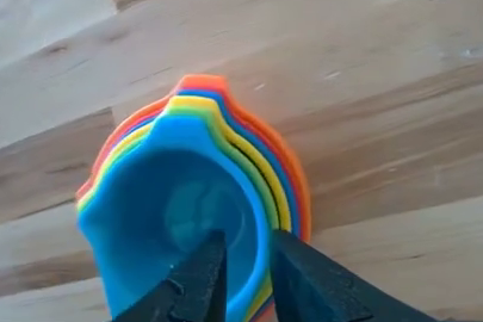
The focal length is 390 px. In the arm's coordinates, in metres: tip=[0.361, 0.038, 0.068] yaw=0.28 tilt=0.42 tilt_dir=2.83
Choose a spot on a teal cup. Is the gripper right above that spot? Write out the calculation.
Teal cup: pixel (172, 221)
Where the gripper would land: (294, 197)
Error right in the image ≈ -0.042 m
Error up in the image ≈ -0.005 m
Image right, in the arm's axes = (cos(yaw), sin(yaw)) = (cos(0.28), sin(0.28)) = (0.961, 0.276)
Image up, in the arm's axes = (-sin(yaw), cos(yaw)) = (-0.276, 0.961)
Move = error right × image right + error up × image up = -0.042 × (0.961, 0.276) + (-0.005) × (-0.276, 0.961) = (-0.039, -0.016) m
New position = tip + move = (0.361, 0.038) + (-0.039, -0.016) = (0.322, 0.022) m
Distance to move = √((-0.039)² + (-0.016)²) = 0.042 m
Lined up (within 0.02 m)? 0.042 ≥ 0.02, so no
